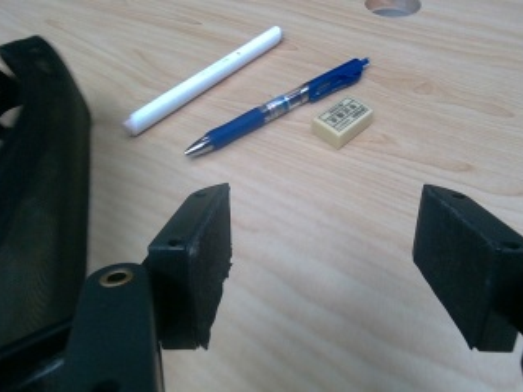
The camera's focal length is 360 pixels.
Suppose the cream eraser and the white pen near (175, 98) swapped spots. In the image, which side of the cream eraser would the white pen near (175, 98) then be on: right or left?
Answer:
right
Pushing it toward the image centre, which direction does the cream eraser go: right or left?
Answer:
left
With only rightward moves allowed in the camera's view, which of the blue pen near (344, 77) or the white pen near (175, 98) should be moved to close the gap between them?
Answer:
the white pen
